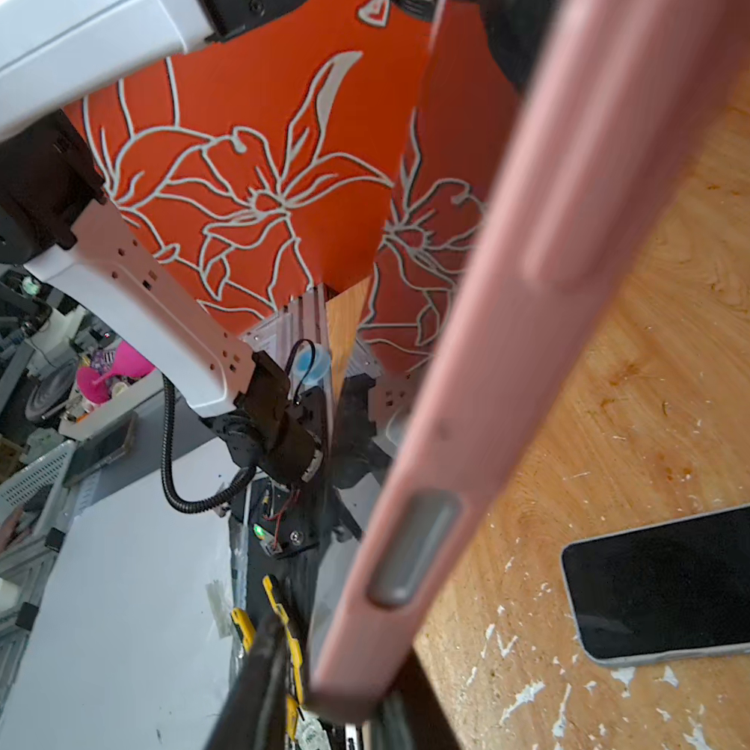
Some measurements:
Input: What lateral offset separates the phone at <745, 579> from the gripper's fingertips? (in inches) Format: JSON Use signs: + is left.
Output: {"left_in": -9.8}
Input: How far away along the pointing direction is the phone at <745, 579> from the gripper fingertips? (in inches) Format: JSON
Output: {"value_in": 5.7}
